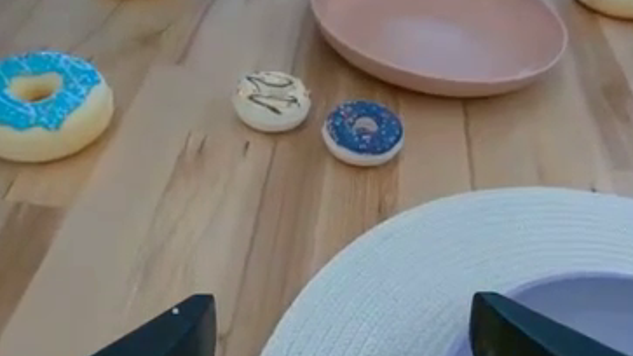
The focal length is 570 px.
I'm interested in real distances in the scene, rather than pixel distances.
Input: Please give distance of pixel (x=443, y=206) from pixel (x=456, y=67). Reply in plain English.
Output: Roughly 0.145 m.
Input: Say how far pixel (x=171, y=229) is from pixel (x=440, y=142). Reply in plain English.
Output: The distance is about 0.178 m.
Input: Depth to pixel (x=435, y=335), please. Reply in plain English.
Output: Depth: 0.256 m.
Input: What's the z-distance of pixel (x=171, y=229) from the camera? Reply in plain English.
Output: Roughly 0.290 m from the viewpoint.
